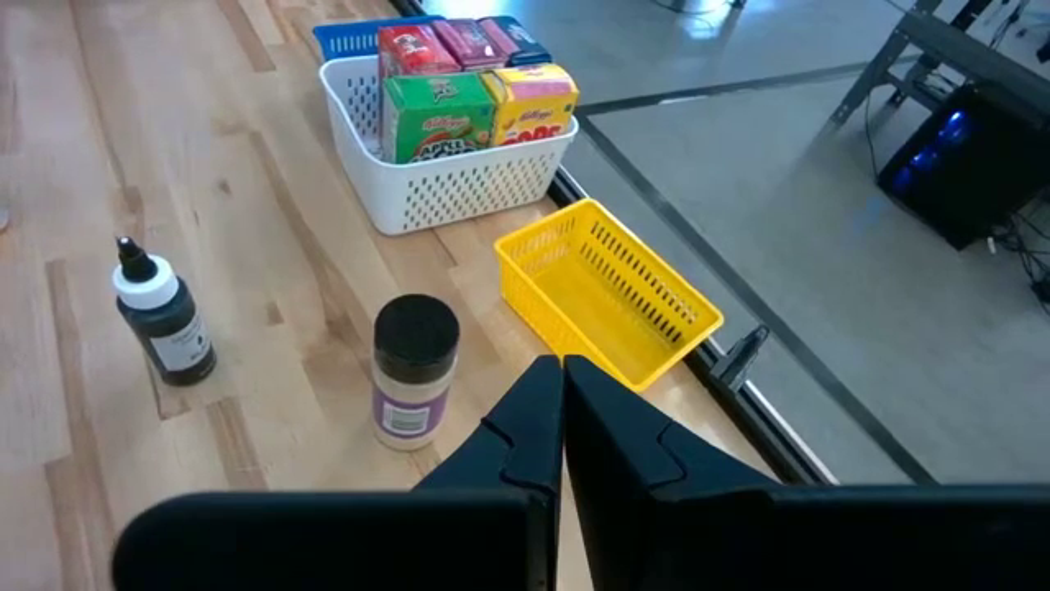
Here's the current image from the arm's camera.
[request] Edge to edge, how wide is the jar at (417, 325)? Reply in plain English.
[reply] The estimated width of the jar at (417, 325) is 1.7 inches.
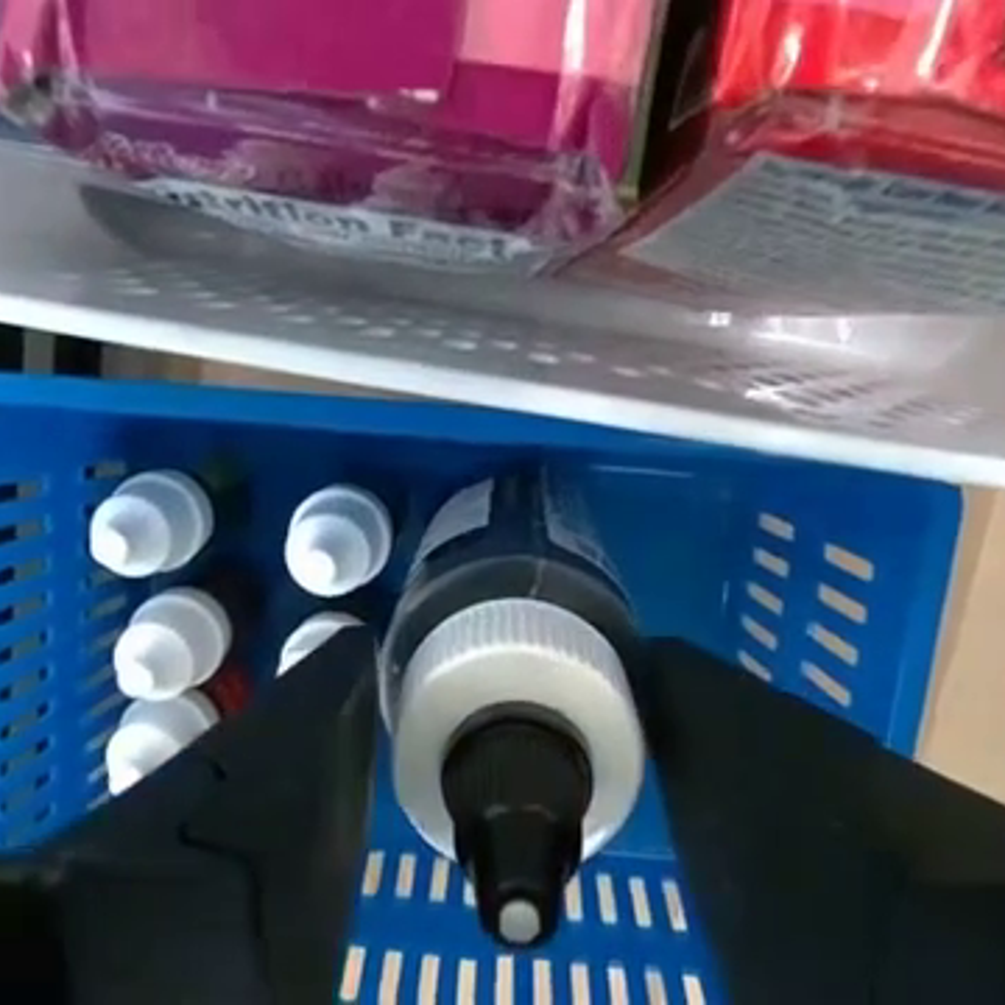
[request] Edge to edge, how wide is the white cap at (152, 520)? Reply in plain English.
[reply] The estimated width of the white cap at (152, 520) is 0.8 inches.
